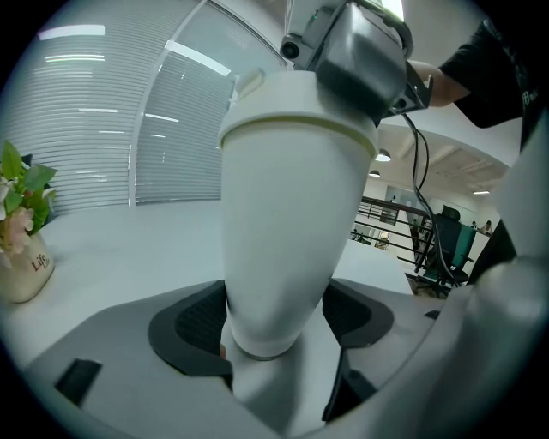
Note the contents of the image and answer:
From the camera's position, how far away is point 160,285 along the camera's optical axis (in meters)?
0.142

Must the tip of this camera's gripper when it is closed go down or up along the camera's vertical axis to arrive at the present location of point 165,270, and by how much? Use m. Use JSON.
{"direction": "down", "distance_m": 0.034}

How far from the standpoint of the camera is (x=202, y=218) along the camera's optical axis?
0.458 meters

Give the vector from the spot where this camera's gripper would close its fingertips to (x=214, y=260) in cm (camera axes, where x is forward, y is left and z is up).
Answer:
(12.3, 12.7, -2.7)

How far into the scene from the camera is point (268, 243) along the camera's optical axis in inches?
1.87

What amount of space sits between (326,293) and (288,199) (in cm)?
7.3

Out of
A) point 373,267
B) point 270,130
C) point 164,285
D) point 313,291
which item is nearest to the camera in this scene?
point 270,130

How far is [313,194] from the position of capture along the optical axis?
42 millimetres

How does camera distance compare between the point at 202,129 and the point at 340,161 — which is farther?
the point at 202,129

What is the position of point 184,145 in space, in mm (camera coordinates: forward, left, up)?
(618, 538, 440)

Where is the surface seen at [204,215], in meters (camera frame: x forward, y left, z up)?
(0.492, 0.289, 0.014)

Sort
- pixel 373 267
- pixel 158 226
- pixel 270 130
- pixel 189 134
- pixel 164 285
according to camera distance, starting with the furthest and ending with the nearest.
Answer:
pixel 189 134 > pixel 158 226 > pixel 373 267 > pixel 164 285 > pixel 270 130

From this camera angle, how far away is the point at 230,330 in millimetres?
111

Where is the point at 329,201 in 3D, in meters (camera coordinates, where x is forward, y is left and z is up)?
(0.044, -0.019, 0.006)

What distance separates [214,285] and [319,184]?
0.079 m

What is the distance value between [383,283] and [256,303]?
296 millimetres

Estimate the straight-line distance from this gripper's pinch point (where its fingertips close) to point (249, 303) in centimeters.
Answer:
5.3

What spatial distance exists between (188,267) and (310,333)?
0.213 metres

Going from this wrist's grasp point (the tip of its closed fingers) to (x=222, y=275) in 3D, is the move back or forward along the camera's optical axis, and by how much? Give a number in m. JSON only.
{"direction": "forward", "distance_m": 0.088}

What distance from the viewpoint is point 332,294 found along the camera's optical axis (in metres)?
0.070

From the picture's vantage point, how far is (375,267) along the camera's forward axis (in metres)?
0.269

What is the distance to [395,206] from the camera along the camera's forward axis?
1.928 metres

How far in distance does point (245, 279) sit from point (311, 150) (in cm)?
6.0

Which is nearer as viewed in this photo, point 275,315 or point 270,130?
point 270,130

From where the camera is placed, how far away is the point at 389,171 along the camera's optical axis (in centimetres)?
344.2

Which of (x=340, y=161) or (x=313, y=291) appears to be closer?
(x=340, y=161)

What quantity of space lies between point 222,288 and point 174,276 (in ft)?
0.549
